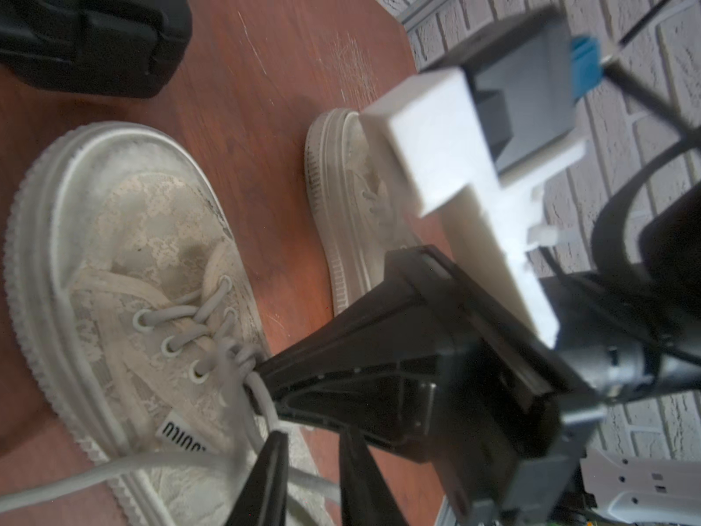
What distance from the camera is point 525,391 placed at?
93 millimetres

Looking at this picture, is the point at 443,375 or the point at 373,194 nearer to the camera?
the point at 443,375

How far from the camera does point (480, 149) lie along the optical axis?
3.21 inches

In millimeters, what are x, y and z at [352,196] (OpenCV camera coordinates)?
(0, -55, 265)

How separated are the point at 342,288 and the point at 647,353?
193mm

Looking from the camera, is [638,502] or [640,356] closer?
[640,356]

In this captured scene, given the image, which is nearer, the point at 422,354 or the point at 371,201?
the point at 422,354

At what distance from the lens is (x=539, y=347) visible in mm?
96

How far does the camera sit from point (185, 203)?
0.14m

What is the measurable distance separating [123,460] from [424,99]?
0.502 ft

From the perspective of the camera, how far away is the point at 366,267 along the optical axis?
0.26 meters

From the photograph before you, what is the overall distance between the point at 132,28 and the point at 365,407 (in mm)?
186

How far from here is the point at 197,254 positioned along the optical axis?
14.0 cm

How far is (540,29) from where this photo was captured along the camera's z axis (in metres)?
0.08

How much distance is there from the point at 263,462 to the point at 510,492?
0.08 metres

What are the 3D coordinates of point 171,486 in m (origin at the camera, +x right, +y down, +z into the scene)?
(-0.073, 0.086, 0.110)

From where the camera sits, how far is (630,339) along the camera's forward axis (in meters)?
0.13
